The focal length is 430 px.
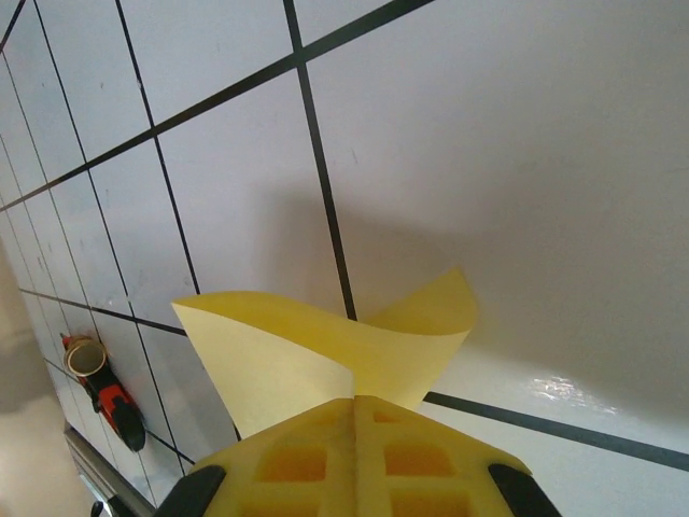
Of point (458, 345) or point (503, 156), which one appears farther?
point (458, 345)

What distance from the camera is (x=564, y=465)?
3.92 inches

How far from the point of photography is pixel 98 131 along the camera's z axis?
0.755 feet

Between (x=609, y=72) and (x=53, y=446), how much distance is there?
820 millimetres

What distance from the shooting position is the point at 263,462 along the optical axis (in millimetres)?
67

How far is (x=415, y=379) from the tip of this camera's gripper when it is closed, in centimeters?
2.5

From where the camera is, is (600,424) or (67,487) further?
(67,487)

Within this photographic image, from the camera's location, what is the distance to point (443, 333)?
10.9 cm

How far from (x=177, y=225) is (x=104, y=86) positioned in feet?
0.267

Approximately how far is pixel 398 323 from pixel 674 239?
0.218ft

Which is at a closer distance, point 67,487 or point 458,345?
point 458,345

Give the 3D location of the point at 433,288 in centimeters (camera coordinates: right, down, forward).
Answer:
(2.3, 0.6, 11.0)

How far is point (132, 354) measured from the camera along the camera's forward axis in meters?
0.304

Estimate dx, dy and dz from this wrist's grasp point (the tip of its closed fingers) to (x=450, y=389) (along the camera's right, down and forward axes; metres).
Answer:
(0.027, 0.000, 0.023)

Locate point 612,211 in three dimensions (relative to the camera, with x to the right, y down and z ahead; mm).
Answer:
(50, -10, 78)

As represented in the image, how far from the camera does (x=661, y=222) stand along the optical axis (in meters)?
0.074

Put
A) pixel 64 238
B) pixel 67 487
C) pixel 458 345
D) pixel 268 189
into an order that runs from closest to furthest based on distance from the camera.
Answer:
pixel 458 345 < pixel 268 189 < pixel 64 238 < pixel 67 487

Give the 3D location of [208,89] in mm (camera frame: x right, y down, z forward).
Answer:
(-49, -62, 151)

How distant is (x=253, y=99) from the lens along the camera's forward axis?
137 millimetres

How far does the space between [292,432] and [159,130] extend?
15.8cm

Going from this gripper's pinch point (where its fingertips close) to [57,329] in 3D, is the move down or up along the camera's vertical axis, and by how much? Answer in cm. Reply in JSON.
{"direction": "down", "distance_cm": 3.8}

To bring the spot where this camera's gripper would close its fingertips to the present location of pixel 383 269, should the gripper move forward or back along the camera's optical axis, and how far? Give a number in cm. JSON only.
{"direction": "forward", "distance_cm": 2.7}

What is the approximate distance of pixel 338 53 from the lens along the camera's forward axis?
0.359ft

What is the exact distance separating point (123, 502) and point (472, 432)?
0.508 meters

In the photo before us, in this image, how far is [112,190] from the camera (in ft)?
0.786

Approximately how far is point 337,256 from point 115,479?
53.0 cm

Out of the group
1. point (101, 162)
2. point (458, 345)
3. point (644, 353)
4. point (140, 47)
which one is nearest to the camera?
point (644, 353)
